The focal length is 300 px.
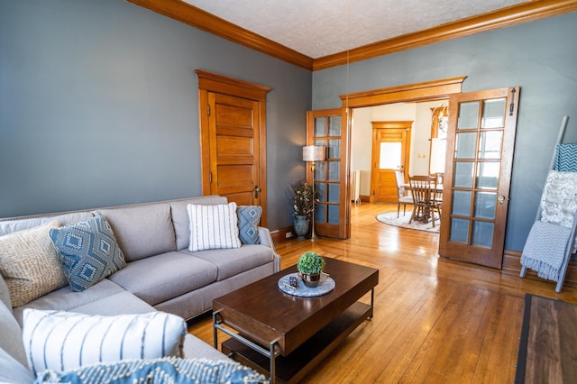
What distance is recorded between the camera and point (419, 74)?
161 inches

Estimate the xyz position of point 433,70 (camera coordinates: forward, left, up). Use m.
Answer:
(3.99, -1.95, 1.63)

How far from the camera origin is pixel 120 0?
2801 mm

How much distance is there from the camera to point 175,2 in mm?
3111

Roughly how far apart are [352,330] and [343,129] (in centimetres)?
339

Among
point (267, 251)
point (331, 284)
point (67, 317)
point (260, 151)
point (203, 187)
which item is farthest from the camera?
point (260, 151)

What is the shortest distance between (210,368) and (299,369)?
122 cm

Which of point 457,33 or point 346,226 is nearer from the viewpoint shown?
point 457,33

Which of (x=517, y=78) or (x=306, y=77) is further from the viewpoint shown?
(x=306, y=77)

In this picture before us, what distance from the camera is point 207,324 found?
7.93 feet

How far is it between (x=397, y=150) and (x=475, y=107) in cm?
511

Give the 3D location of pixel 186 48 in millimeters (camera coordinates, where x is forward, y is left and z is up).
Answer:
(3355, 1160, 1630)

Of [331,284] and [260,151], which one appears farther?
[260,151]

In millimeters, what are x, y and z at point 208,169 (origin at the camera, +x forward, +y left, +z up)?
(3682, 993, 286)

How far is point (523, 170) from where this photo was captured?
347 centimetres

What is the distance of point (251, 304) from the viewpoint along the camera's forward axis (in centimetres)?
178

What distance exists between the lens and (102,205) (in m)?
2.81

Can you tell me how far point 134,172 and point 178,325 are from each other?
2.62 m

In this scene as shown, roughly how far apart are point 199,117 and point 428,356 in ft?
10.6

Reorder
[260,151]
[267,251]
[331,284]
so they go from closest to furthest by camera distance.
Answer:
[331,284] < [267,251] < [260,151]

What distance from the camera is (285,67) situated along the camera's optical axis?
15.2 ft

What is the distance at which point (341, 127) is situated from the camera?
15.9 feet

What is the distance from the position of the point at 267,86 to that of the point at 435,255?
340cm
